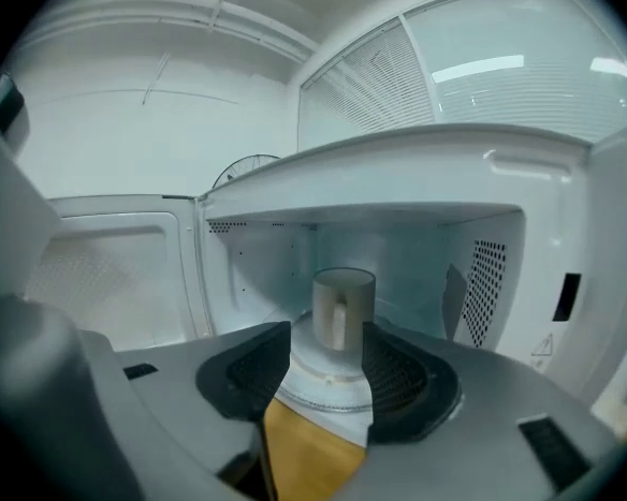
The segment joining pixel (257, 270) and the turntable at (326, 392) has a length of 21.9 cm.
The segment joining pixel (283, 102) and pixel (412, 195) has a length of 200.1 cm.
The segment joining pixel (364, 142) and pixel (346, 175) has a length of 1.9 cm.
The segment joining pixel (277, 191) and pixel (194, 205) has a length of 15.3 cm.
The z-distance from the camera to the turntable at (326, 392) is 13.5 cm.
The photo places pixel (277, 191) at a depth of 10.9 cm.
